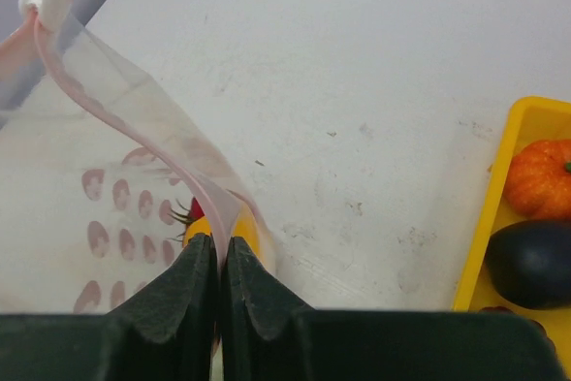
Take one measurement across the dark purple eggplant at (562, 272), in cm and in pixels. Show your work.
Real span ≈ 6.9 cm
Opposite edges: (562, 221), (562, 306)
Span in pixels = 306 - 221 = 85 px
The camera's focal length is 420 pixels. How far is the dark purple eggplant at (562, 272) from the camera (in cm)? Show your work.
Depth = focal length * real span / span in pixels = 420 * 6.9 / 85 = 34.1 cm
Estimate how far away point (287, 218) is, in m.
0.47
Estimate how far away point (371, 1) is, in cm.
56.0
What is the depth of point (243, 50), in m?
0.58
